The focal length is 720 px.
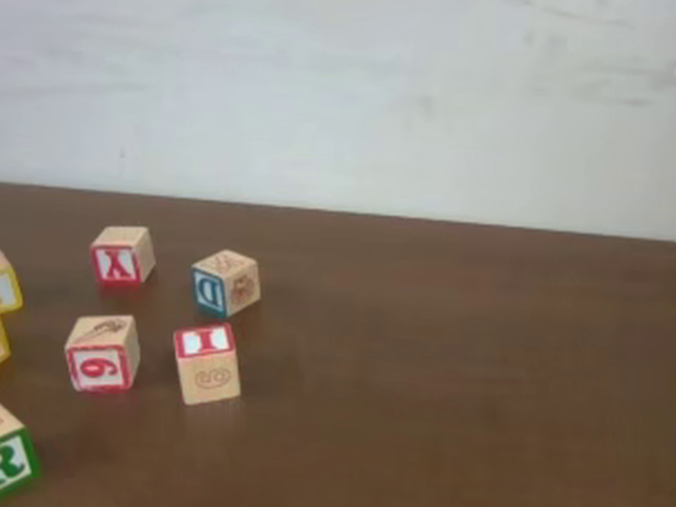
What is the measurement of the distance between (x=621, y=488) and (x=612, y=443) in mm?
34

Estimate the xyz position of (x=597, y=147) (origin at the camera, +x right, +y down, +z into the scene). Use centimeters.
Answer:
(21.6, -8.9, 58.5)

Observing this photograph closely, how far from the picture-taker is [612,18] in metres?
0.543

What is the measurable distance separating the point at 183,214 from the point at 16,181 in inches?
7.17

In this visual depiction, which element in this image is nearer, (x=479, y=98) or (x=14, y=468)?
(x=14, y=468)

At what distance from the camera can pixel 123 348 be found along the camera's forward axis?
0.412 m

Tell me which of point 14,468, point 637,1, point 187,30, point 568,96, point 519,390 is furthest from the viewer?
point 187,30

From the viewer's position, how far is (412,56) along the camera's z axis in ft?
1.946

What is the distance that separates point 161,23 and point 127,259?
0.217 meters

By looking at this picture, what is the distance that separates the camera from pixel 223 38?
624 mm

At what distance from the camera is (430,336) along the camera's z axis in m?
0.464

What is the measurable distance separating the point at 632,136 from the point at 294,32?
0.288 metres

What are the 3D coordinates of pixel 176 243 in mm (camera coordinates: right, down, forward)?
(-124, -7, 598)

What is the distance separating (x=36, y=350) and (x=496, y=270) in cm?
31.6

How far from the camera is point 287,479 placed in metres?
0.350

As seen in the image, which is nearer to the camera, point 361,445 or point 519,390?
point 361,445

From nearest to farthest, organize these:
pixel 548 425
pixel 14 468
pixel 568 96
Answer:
pixel 14 468
pixel 548 425
pixel 568 96

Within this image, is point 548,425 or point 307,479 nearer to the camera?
point 307,479

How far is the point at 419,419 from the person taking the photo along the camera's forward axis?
0.387m

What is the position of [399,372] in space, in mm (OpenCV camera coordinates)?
(37, 71, 428)

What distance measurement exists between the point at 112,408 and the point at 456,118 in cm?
35.5

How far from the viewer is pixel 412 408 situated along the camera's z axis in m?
0.396

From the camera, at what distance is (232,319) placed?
0.491 m
